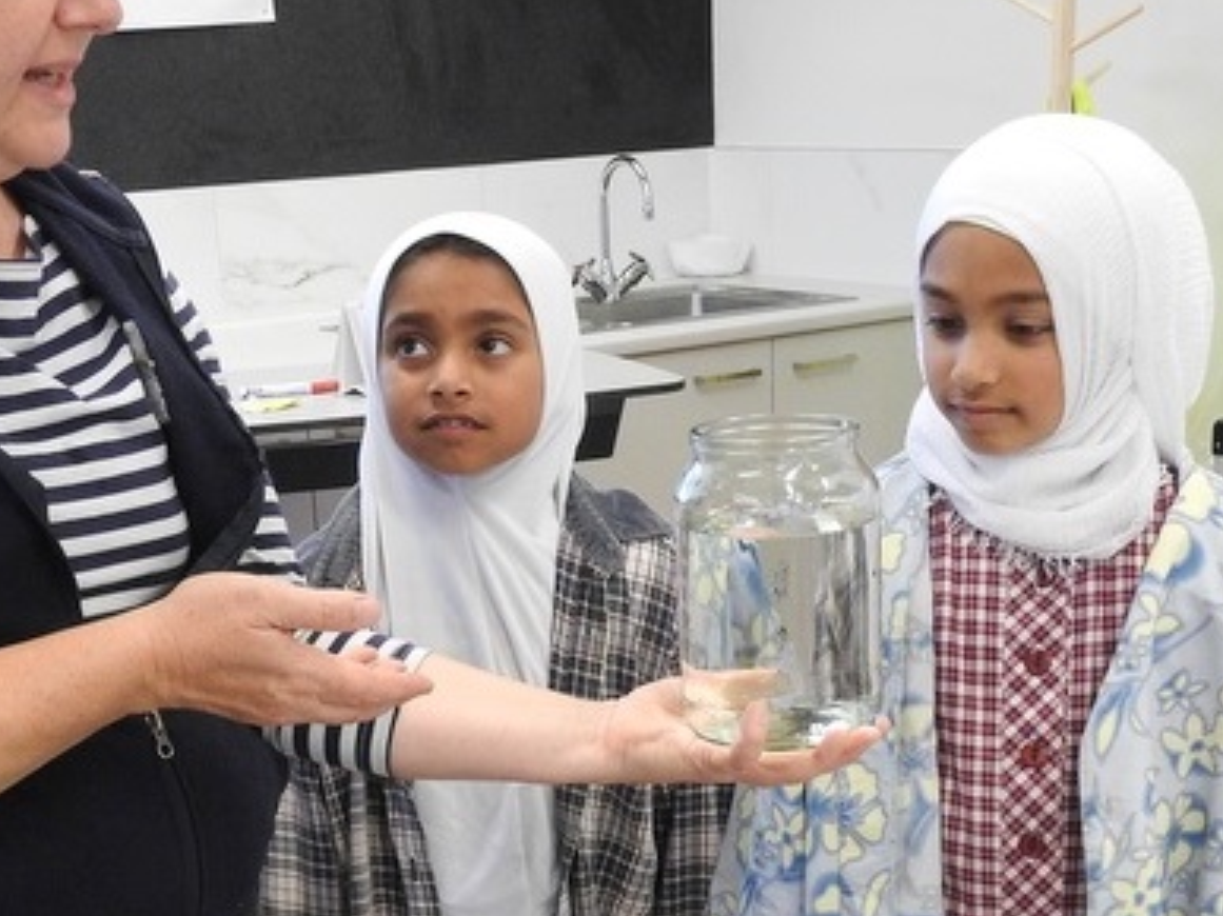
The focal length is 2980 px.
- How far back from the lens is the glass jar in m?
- 2.00 m.
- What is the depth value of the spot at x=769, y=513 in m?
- The depth is 2.00 m.
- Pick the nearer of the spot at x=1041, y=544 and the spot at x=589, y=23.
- It's the spot at x=1041, y=544.
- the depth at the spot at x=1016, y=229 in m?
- Depth: 2.18 m.
